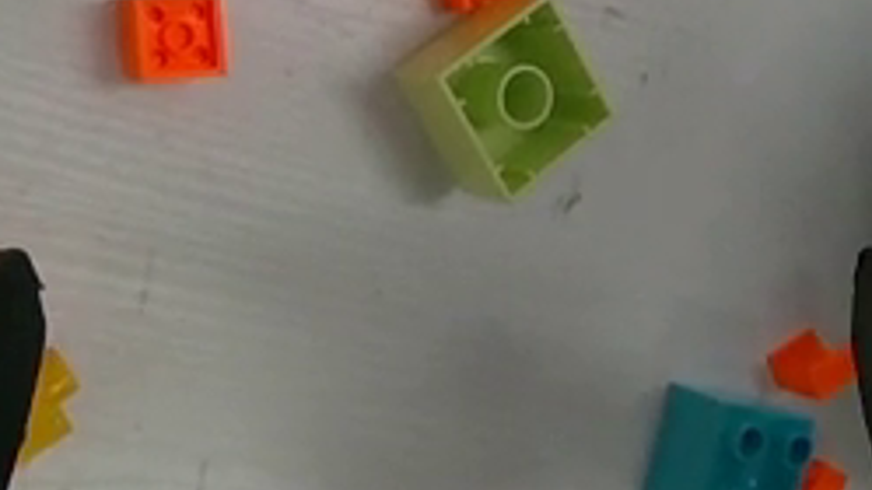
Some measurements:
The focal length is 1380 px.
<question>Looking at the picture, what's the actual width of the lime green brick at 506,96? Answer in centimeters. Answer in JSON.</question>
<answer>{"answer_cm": 3.5}</answer>
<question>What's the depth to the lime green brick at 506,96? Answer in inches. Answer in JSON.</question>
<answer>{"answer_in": 11.2}</answer>
